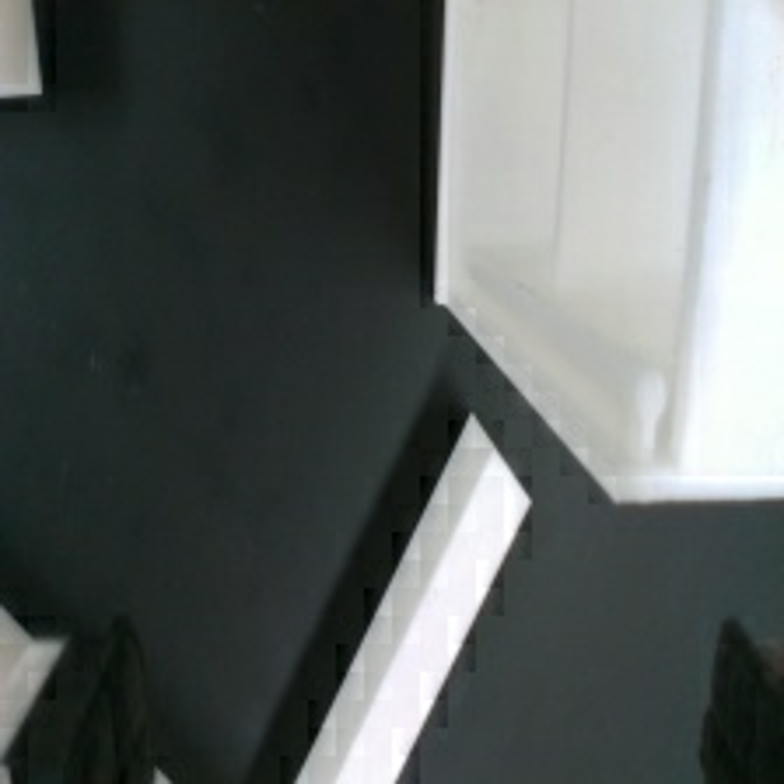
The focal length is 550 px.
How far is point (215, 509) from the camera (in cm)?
22.6
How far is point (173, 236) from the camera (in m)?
0.210
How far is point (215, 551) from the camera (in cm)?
22.8
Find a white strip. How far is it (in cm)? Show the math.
Location: (477, 509)
Opposite edges: (383, 598), (462, 636)
Span in the image = √((462 - 383)² + (636 - 598)²) = 88 px
Physical span ≈ 3.7 cm
Distance = focal length · physical span / span in the image = 550 · 3.7 / 88 = 23.1 cm
